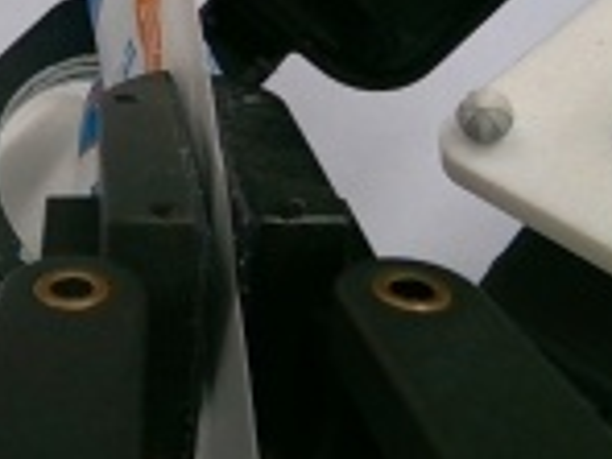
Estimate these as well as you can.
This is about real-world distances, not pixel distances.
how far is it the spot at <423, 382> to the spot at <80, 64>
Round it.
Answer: Just about 6 inches.
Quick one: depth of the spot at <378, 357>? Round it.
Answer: Around 3 inches.
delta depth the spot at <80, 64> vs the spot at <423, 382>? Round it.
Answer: About 5 inches further away.
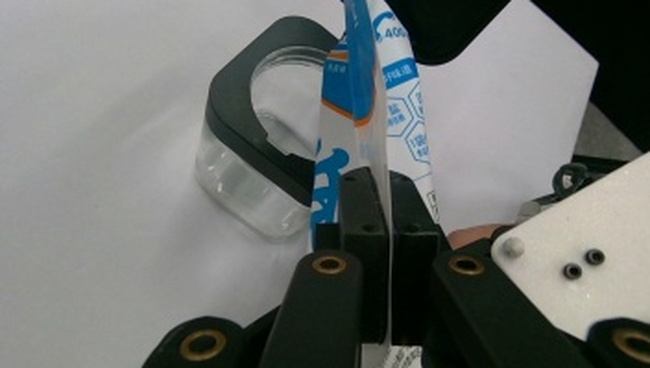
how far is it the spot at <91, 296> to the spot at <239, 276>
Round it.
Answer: Just about 3 inches.
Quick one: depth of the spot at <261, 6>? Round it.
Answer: Around 11 inches.
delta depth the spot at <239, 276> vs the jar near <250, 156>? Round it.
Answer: About 2 inches further away.
